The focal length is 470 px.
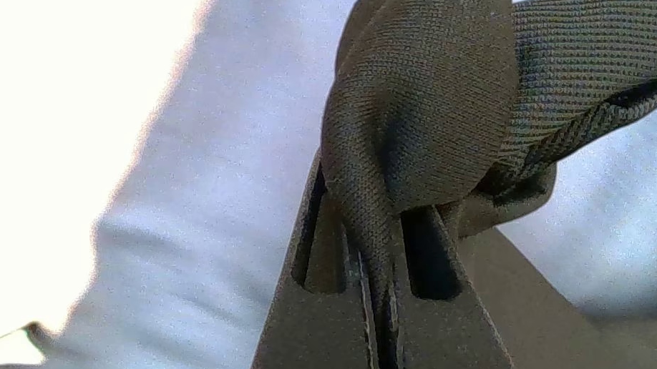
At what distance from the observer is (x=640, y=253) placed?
0.202 m

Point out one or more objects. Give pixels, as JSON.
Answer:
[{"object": "garment", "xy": [434, 97]}]

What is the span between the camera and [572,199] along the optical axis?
0.653 feet

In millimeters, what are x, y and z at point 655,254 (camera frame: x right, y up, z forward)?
(141, -30, 203)

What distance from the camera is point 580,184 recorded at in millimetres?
198

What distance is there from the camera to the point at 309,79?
0.585 ft

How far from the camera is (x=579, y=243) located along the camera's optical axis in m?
0.204

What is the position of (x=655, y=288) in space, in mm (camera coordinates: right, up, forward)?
(145, -46, 209)

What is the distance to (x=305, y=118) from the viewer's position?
0.604 feet

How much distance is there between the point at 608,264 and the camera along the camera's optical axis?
0.202 m

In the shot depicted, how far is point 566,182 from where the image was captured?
19.9cm
